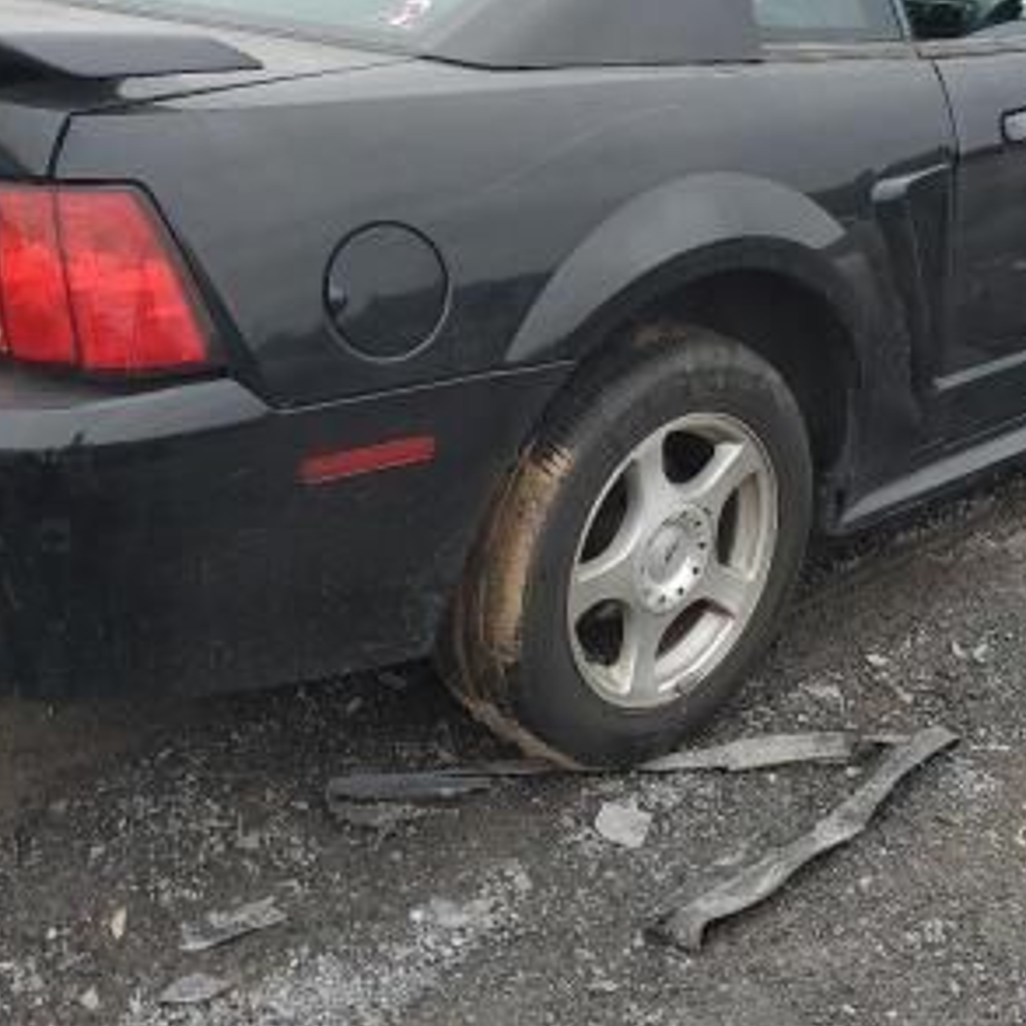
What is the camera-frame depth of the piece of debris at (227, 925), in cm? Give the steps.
Edges: (181, 943), (285, 910)
Real span across the view ~ 14.6 cm
Apparent span = sqrt((285 - 181)**2 + (943 - 910)**2) = 109 px
Focal length ~ 1800 px
Distance = focal length * real span / apparent span = 1800 * 14.6 / 109 = 241.1 cm
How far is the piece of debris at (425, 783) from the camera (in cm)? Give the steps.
Edges: (323, 794), (557, 773)
Real span across the view ~ 35.6 cm
Apparent span = sqrt((557 - 323)**2 + (794 - 773)**2) = 235 px
Distance = focal length * real span / apparent span = 1800 * 35.6 / 235 = 272.7 cm
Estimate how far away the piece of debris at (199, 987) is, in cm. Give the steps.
Edges: (157, 996), (233, 983)
Real span across the view ~ 9.8 cm
Apparent span = sqrt((233 - 157)**2 + (996 - 983)**2) = 77 px
Distance = focal length * real span / apparent span = 1800 * 9.8 / 77 = 229.1 cm
